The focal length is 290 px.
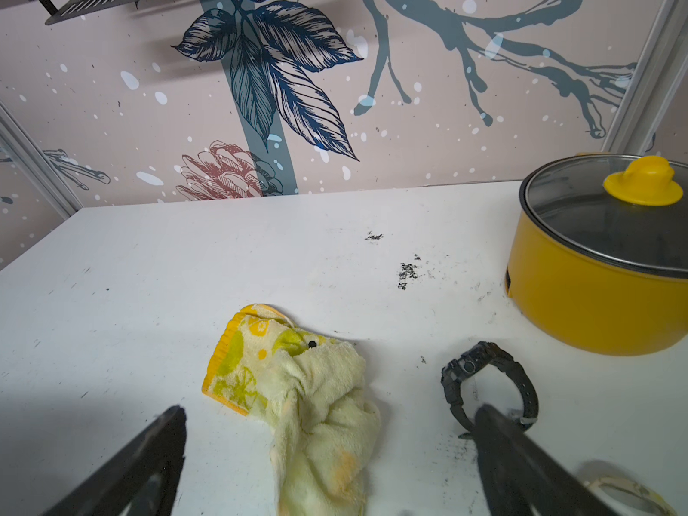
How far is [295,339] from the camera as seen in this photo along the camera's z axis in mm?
328

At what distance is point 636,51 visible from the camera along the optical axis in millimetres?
431

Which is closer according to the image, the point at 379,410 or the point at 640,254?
the point at 640,254

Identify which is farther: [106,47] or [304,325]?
[106,47]

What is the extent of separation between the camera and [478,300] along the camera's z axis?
0.368 meters

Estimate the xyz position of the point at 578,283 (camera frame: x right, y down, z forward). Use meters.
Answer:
(0.202, 0.021, 0.260)

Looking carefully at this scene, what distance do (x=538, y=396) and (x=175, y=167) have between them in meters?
0.755

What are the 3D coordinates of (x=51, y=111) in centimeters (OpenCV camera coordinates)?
(-64.2, -29.9, 59.9)

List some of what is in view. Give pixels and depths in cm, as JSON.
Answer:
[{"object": "towel", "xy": [312, 392], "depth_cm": 25.8}]

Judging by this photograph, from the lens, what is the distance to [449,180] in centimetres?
58.9

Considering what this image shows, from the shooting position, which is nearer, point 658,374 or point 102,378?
point 658,374

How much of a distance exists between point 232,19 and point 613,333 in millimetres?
640

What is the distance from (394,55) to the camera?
1.559 feet

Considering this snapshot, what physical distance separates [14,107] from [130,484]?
0.933m

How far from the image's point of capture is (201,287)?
0.452 m

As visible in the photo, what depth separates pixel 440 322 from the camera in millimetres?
354

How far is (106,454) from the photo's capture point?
29.4 centimetres

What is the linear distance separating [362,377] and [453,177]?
1.449ft
